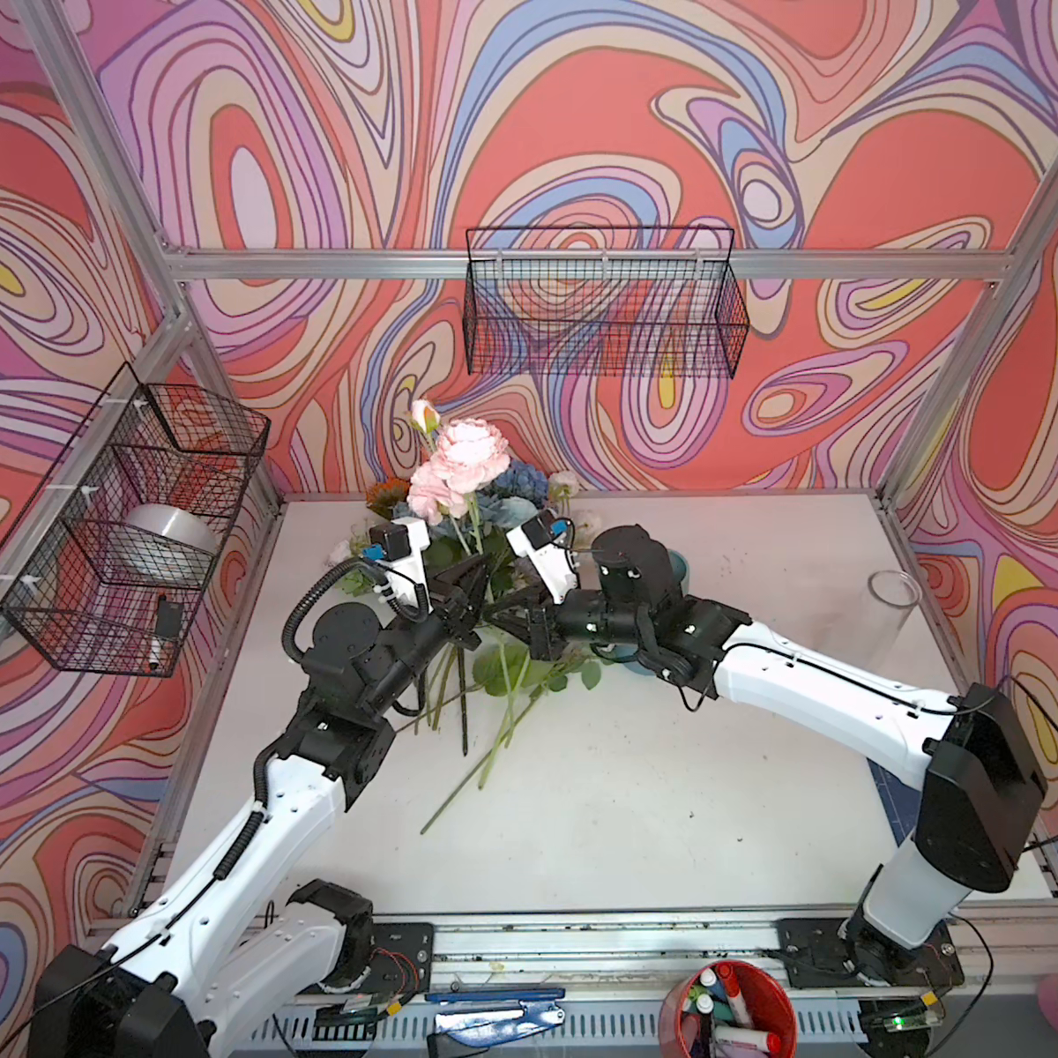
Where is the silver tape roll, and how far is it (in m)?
(179, 546), 0.711 m
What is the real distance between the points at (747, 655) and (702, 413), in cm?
70.2
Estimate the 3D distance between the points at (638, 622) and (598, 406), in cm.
62.8
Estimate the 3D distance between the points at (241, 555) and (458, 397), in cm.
49.0
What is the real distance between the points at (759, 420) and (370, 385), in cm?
69.5
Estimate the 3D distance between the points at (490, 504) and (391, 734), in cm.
47.6
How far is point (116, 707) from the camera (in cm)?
83.1
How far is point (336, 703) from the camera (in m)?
0.581
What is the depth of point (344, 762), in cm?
55.5
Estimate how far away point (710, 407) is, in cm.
115.3
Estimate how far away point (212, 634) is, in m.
1.061
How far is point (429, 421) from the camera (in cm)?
62.3
